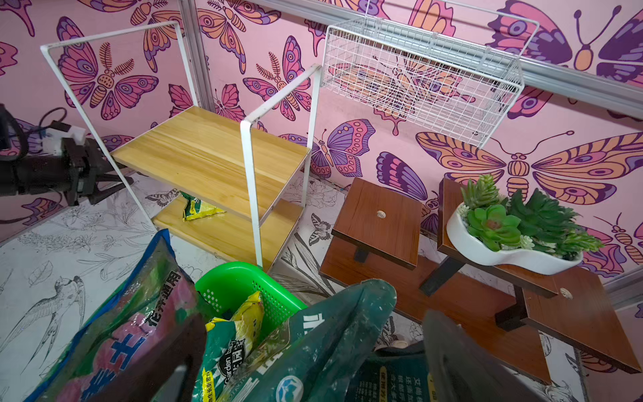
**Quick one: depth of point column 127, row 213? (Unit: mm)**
547 millimeters

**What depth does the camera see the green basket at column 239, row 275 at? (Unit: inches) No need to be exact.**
16 inches

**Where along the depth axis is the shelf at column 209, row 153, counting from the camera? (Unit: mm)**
409 millimeters

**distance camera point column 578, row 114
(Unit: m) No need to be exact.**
0.39 meters

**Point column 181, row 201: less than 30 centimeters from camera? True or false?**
false

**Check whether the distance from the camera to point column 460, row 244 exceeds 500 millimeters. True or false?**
false

